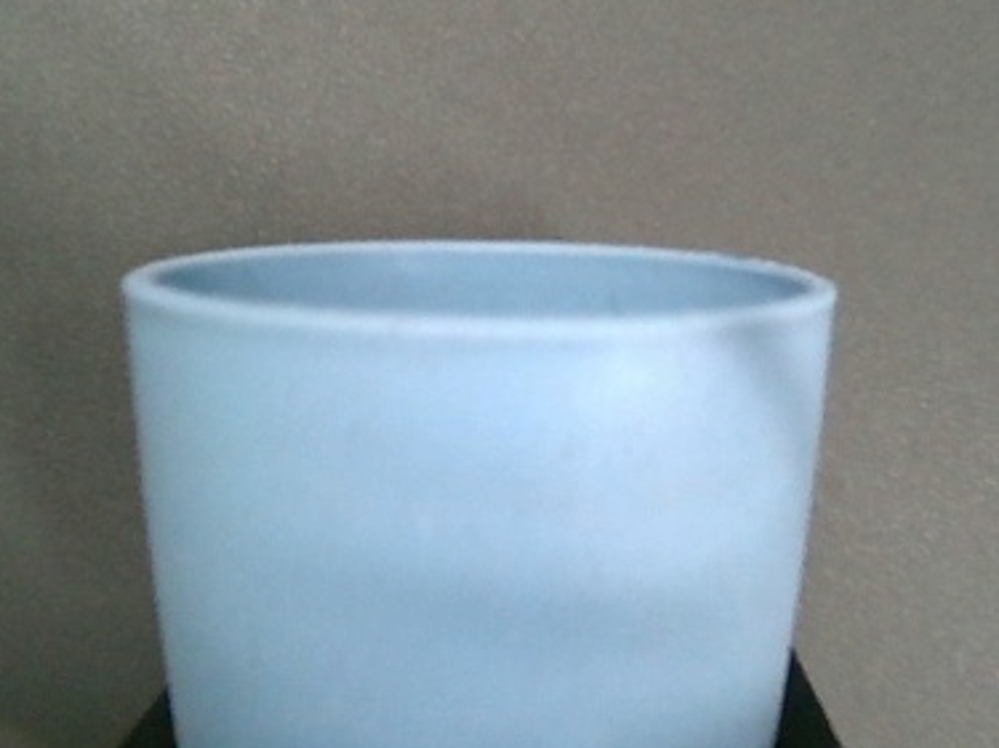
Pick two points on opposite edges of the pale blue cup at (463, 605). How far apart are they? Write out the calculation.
Physical size ≈ 6.9 cm
Edges: (158, 605), (795, 605)
Size in pixels = 795 - 158 = 637 px
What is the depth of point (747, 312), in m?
0.096
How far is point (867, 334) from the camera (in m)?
0.173
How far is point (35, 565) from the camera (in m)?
0.156
